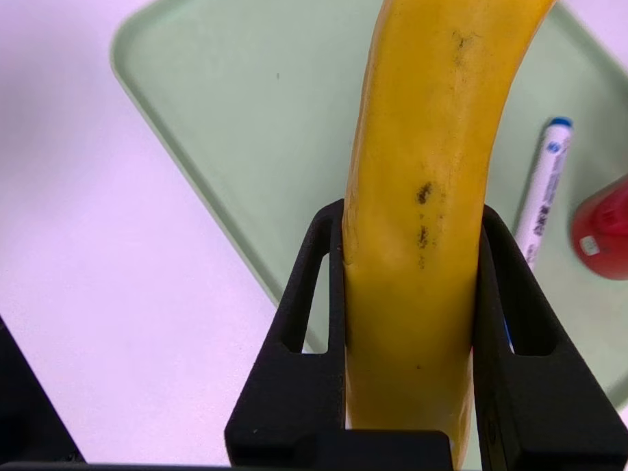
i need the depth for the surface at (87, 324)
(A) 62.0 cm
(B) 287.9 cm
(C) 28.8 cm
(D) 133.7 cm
(C) 28.8 cm
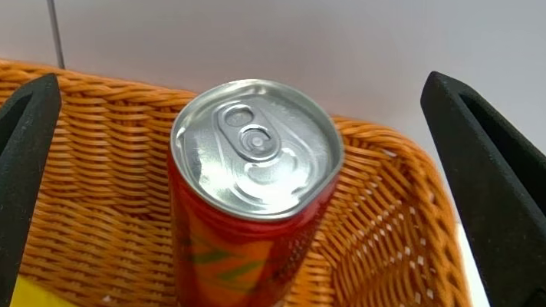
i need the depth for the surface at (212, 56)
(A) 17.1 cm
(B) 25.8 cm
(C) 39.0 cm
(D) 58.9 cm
(B) 25.8 cm
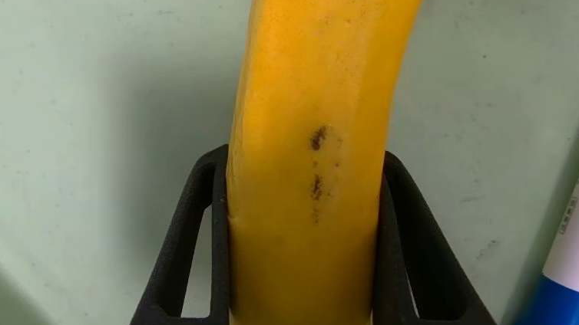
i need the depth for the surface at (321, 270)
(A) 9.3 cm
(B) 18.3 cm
(A) 9.3 cm
